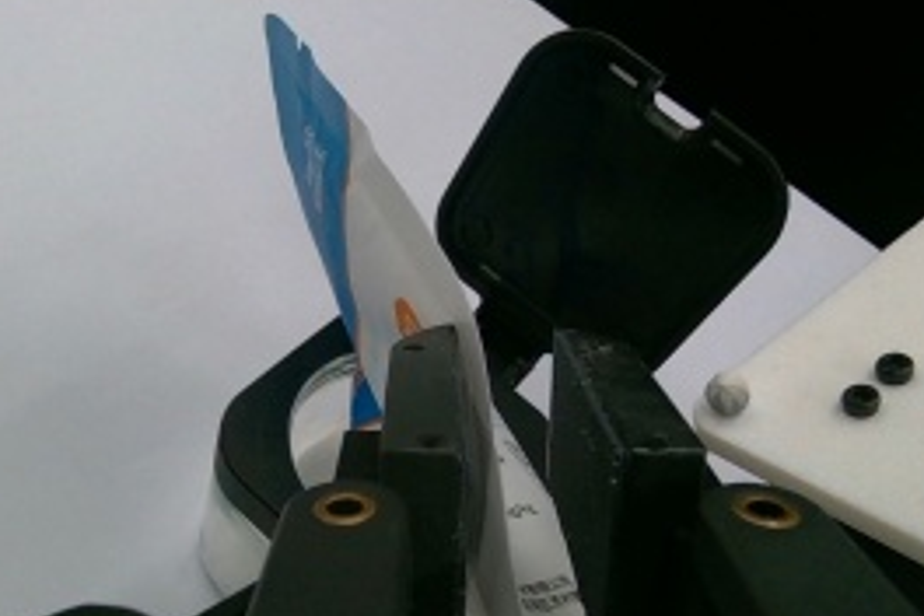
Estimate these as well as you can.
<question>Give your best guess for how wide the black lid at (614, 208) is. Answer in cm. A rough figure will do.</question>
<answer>7cm.</answer>
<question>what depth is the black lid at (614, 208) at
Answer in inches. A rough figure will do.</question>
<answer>7in.</answer>
